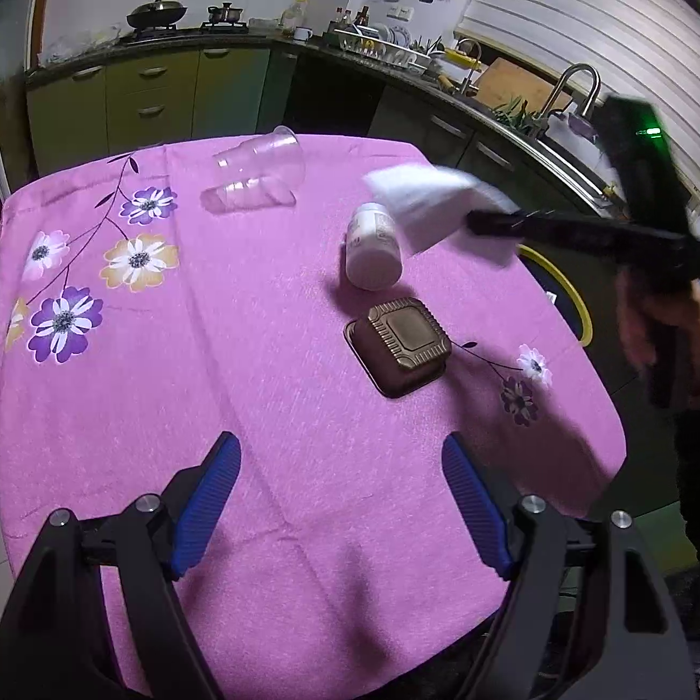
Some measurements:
Question: For a two-finger grasp, how wide is the tissue-wrapped white bottle at <375, 266>? Give it in centimetres. Round it. Tell me briefly.
Answer: Best guess: 4 cm.

Question: How far away from the viewer does the tissue-wrapped white bottle at <375, 266> sit? Give it in centimetres. Round it. Tell me briefly.
Answer: Looks like 27 cm.

